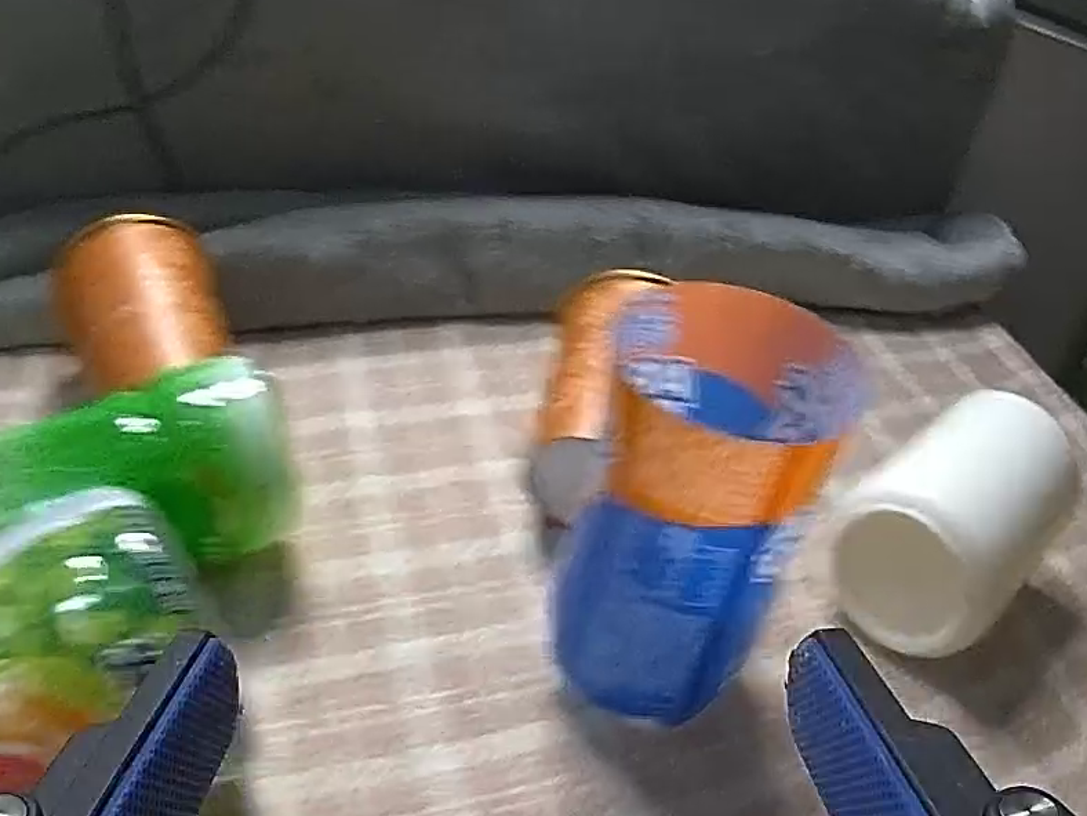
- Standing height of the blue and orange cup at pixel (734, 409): 12.0 cm
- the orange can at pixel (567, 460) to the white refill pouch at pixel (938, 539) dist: 12.6 cm
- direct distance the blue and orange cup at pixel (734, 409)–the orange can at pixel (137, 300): 21.5 cm
